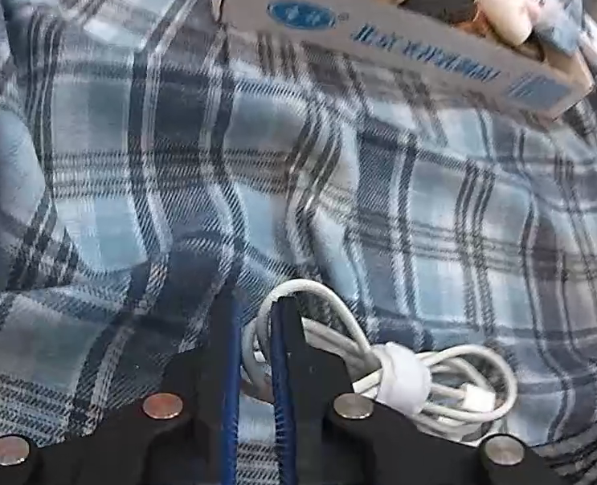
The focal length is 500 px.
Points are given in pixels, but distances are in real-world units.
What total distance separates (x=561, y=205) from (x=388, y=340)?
164mm

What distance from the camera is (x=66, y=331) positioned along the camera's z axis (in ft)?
0.380

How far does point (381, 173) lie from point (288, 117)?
0.167 ft

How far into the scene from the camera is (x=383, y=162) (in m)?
0.198

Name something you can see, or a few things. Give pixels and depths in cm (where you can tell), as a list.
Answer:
- coiled white cable (398,366)
- box (410,53): 23.0 cm

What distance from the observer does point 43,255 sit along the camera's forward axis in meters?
0.123

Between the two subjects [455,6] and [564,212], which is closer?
[455,6]

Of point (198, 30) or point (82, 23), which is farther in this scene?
point (198, 30)

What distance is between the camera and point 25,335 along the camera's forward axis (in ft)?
0.363

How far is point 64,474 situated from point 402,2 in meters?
0.234

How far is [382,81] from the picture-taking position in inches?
9.30

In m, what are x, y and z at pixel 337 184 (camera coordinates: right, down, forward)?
(0.015, -0.021, 0.181)

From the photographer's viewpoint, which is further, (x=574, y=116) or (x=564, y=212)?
(x=574, y=116)

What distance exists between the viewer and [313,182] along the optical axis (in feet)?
0.584

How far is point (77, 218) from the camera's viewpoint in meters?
0.143

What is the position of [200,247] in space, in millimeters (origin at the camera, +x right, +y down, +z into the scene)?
(-28, 2, 139)

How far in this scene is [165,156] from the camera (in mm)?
165
